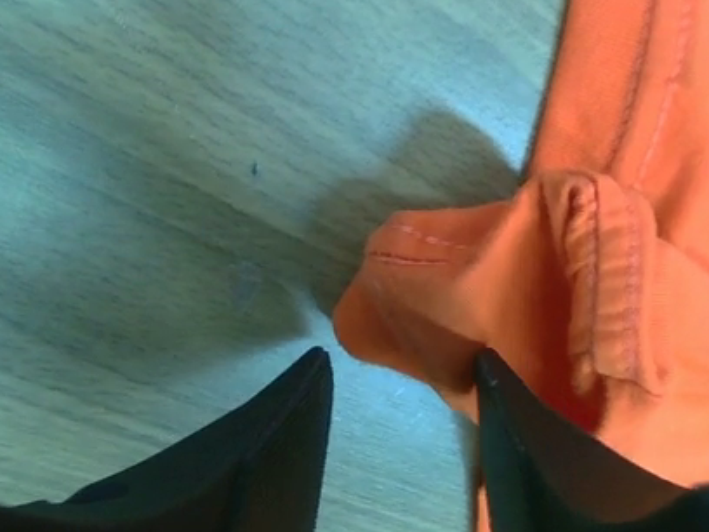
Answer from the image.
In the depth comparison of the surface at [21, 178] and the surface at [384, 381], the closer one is the surface at [21, 178].
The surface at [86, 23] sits 130 mm from the camera.
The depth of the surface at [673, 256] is 168 mm.
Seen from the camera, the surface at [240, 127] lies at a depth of 143 mm.
